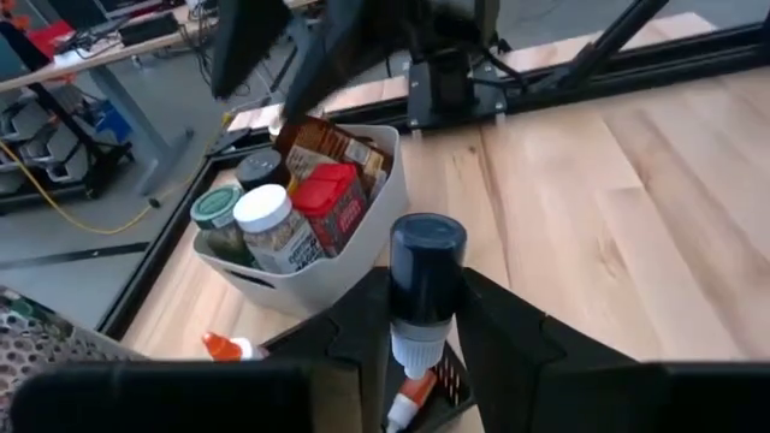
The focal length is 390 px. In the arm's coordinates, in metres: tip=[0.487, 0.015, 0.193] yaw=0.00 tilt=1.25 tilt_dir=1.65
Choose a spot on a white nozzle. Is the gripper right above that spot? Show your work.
White nozzle: at (418, 349)
Spot straight below the gripper: (424, 287)
Gap right in the image ≈ -0.004 m
Gap up in the image ≈ -0.015 m
Image right, in the arm's axes = (cos(yaw), sin(yaw)) = (cos(0.00), sin(0.00)) = (1.000, 0.000)
Image up, in the arm's axes = (-sin(yaw), cos(yaw)) = (0.000, 1.000)
Move = gap right · image right + gap up · image up = -0.004 · (1.000, 0.000) + (-0.015) · (0.000, 1.000) = (-0.004, -0.015) m
Target = tip + move = (0.487, 0.015) + (-0.004, -0.015) = (0.483, 0.000) m
Distance to move = √((-0.004)² + (-0.015)²) = 0.016 m
Lined up (within 0.02 m)? 0.016 < 0.02, so yes
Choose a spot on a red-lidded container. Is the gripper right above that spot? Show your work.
Red-lidded container: at (330, 201)
Spot straight below the gripper: (424, 287)
Gap right in the image ≈ -0.087 m
Gap up in the image ≈ 0.197 m
Image right, in the arm's axes = (cos(yaw), sin(yaw)) = (cos(0.00), sin(0.00)) = (1.000, 0.000)
Image up, in the arm's axes = (-sin(yaw), cos(yaw)) = (0.000, 1.000)
Move = gap right · image right + gap up · image up = -0.087 · (1.000, 0.000) + 0.197 · (0.000, 1.000) = (-0.087, 0.197) m
Target = tip + move = (0.487, 0.015) + (-0.087, 0.197) = (0.400, 0.212) m
Distance to move = √((-0.087)² + 0.197²) = 0.215 m
Lined up (within 0.02 m)? 0.215 ≥ 0.02, so no
